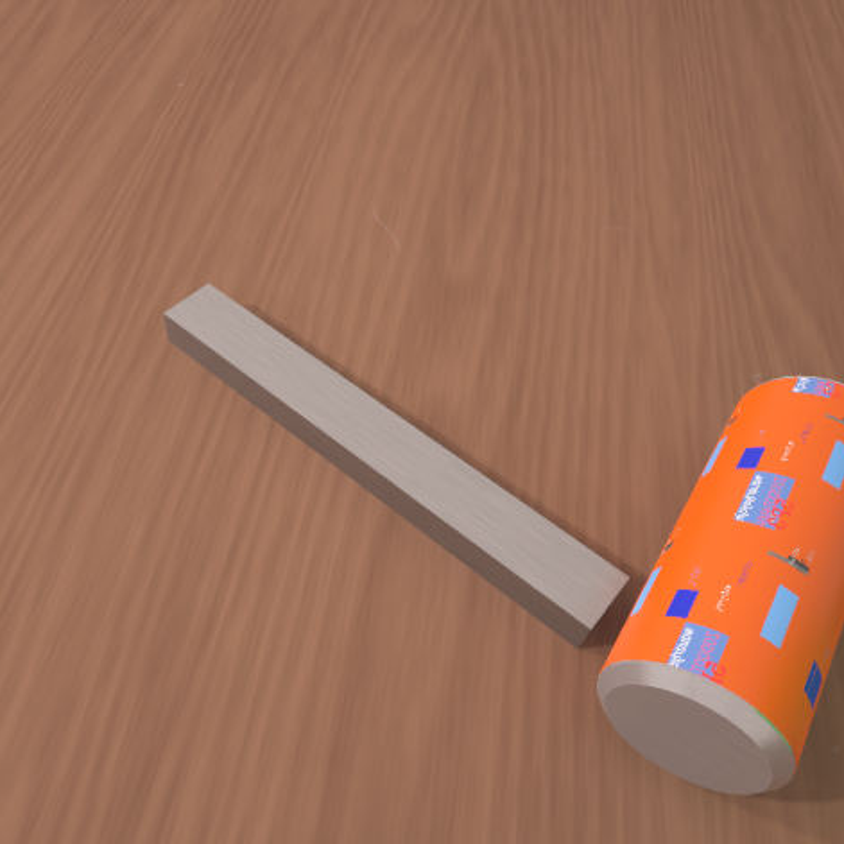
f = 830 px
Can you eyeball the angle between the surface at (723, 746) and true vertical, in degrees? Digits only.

0

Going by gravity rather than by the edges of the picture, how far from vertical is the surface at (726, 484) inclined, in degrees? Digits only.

39

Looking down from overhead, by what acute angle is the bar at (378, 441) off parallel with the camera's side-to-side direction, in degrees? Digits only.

38

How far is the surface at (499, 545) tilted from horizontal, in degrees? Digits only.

1

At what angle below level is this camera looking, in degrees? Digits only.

51

